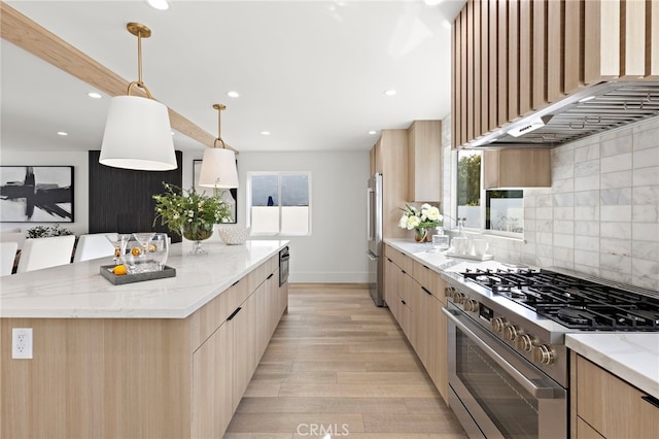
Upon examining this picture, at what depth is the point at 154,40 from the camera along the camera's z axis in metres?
2.31

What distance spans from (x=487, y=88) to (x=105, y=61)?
2813 mm

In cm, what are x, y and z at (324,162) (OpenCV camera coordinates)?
(-9, -108, 632)

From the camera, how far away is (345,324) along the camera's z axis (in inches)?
151

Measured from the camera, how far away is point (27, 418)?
4.09ft

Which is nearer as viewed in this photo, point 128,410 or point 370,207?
point 128,410

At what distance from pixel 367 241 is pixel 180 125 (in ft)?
11.8

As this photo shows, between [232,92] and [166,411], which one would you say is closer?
[166,411]

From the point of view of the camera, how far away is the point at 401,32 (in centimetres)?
221

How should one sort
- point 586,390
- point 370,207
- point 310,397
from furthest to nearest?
point 370,207
point 310,397
point 586,390

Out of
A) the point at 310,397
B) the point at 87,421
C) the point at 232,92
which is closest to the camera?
the point at 87,421

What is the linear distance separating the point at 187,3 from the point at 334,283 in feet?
16.4

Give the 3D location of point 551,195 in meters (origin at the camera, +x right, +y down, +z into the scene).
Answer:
(1.39, -0.15, 2.09)

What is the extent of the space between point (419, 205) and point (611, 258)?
117 inches

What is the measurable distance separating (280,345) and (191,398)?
1.99 m

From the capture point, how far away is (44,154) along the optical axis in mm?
6297

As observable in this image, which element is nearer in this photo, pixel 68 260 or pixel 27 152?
pixel 68 260

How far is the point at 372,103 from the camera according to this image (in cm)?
360

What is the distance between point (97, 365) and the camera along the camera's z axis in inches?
48.9

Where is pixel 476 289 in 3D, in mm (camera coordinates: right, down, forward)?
(681, 322, 1548)

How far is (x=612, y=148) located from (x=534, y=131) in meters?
0.35

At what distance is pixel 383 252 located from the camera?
14.9 feet

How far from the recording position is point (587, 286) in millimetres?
1513
